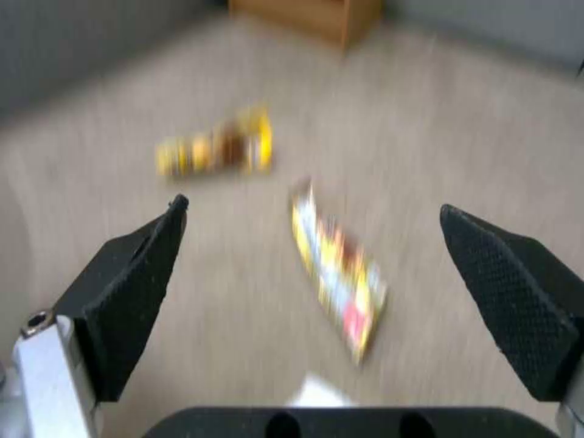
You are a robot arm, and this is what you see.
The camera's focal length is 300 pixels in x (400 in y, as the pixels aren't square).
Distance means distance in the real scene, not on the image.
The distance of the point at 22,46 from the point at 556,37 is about 1188mm.
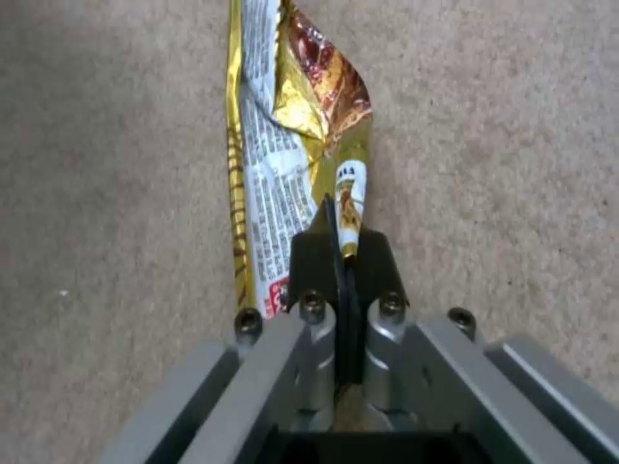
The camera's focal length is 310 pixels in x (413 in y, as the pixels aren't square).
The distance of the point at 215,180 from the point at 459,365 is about 121mm.
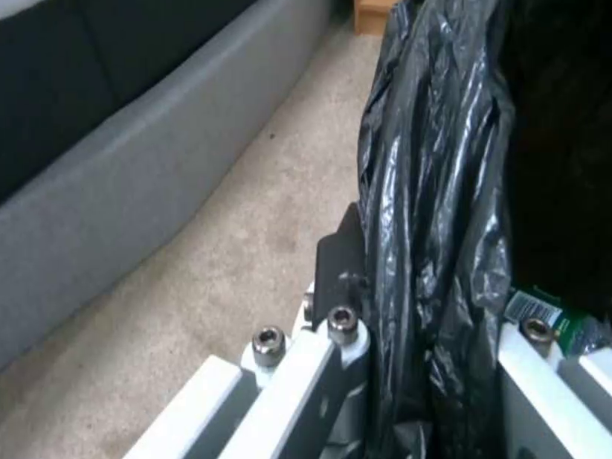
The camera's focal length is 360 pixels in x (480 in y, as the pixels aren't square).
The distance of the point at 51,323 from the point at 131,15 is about 342mm.
